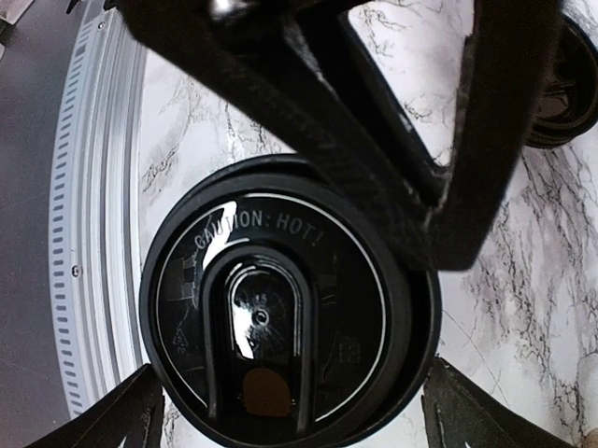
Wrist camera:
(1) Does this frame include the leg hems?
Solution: No
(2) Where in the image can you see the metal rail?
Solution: (94, 234)
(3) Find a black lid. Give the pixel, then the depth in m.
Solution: (272, 318), 0.074 m
